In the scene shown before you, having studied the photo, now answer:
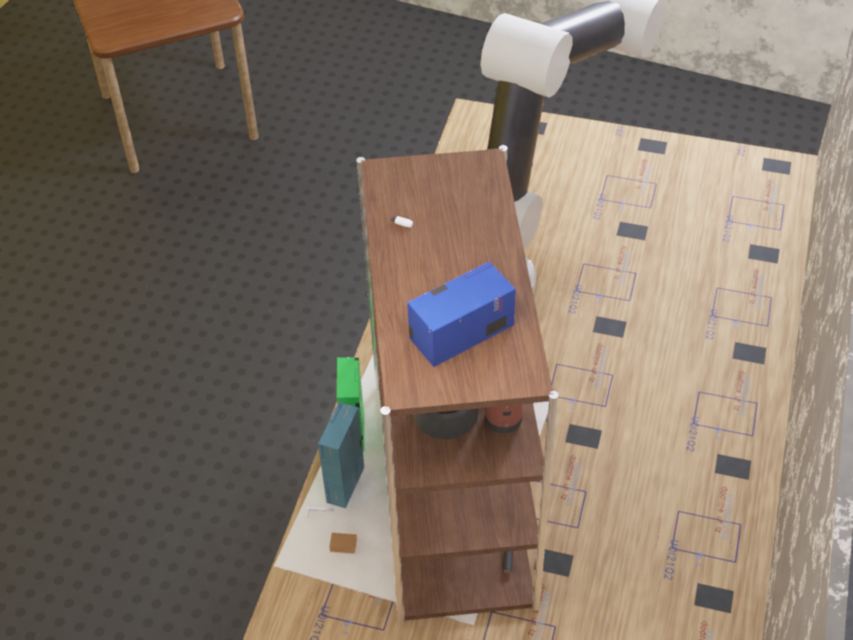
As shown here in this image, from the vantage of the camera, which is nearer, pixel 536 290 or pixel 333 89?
pixel 536 290

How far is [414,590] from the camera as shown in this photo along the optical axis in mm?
2107

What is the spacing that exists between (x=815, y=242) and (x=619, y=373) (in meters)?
0.450

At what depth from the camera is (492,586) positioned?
2.108m

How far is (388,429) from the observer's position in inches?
66.48

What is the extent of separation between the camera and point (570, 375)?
2406mm

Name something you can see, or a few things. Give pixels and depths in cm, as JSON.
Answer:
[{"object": "battery", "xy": [507, 562], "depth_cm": 212.0}]

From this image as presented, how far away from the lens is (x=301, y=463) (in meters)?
3.298

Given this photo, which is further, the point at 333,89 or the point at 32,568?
the point at 333,89

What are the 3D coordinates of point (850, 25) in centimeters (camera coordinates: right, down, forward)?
(126.1, -87.7, 392.1)

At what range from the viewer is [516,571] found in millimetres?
2125

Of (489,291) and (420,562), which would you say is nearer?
(489,291)

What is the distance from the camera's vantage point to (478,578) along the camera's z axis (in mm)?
2118

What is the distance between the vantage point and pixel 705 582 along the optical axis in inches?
83.61

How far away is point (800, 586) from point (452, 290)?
0.594 meters

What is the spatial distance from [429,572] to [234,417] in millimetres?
1372

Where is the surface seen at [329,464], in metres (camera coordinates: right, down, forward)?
(-0.157, 0.235, 2.137)

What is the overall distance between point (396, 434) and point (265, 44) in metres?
2.811
